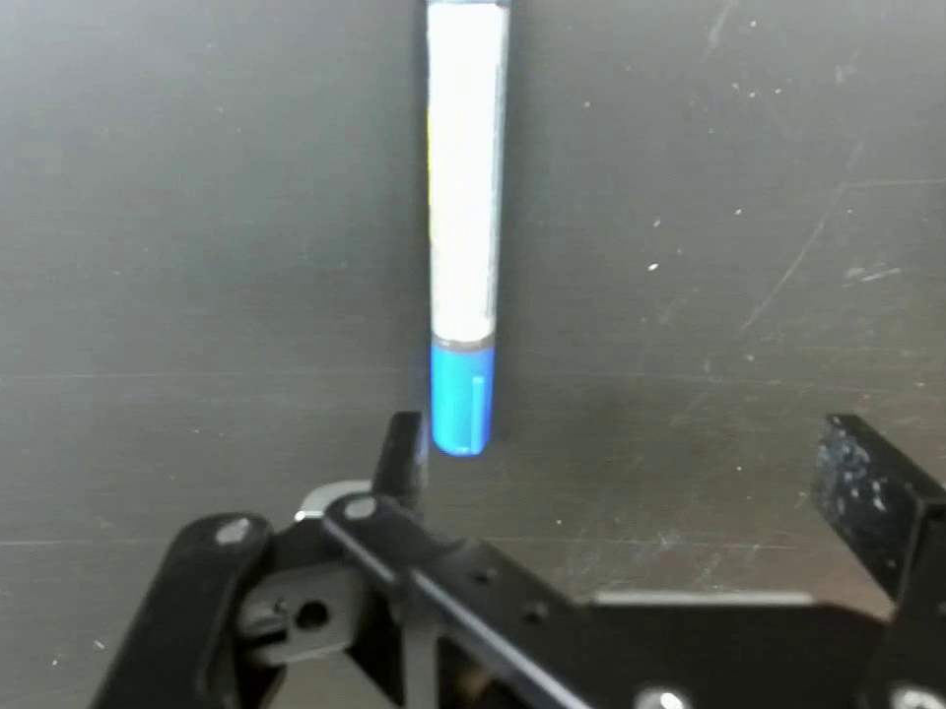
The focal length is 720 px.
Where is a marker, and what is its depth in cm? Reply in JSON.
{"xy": [462, 387], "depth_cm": 21.0}
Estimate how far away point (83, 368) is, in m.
0.20
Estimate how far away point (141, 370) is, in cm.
20.7
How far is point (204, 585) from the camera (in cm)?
9.5
